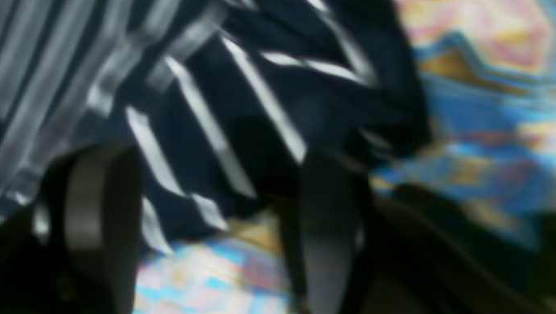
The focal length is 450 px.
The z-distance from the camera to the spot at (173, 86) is 20.8 centimeters.
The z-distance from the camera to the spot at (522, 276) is 17.4 centimeters.
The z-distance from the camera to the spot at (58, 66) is 22.1 centimeters.
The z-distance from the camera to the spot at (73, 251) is 8.0 centimeters.
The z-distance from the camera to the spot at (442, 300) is 7.1 centimeters.
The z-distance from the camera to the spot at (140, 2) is 22.0 centimeters.
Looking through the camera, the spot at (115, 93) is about 21.3 centimeters away.
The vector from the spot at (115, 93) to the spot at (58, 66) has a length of 3.8 centimeters.
